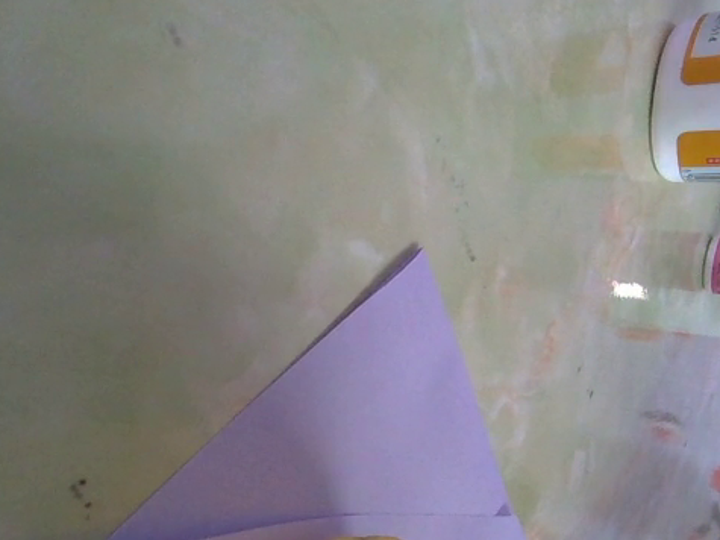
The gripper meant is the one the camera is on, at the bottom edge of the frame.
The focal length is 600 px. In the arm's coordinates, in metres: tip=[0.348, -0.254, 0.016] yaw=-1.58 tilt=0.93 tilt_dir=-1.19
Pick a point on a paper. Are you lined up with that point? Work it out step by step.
Paper: pixel (372, 426)
Going straight down, the gripper lands at: (352, 524)
Gap right in the picture ≈ 0.005 m
Gap up in the picture ≈ 0.015 m
Picture right, in the arm's axes = (cos(yaw), sin(yaw)) = (cos(-1.58), sin(-1.58)) = (-0.009, -1.000)
Picture up, in the arm's axes = (-sin(yaw), cos(yaw)) = (1.000, -0.009)
Move = gap right × picture right + gap up × picture up = 0.005 × (-0.009, -1.000) + 0.015 × (1.000, -0.009) = (0.015, -0.005) m
Target = tip + move = (0.348, -0.254) + (0.015, -0.005) = (0.363, -0.259) m
Length of the move = √(0.015² + (-0.005)²) = 0.016 m
Lined up (within 0.02 m)? 0.016 < 0.02, so yes
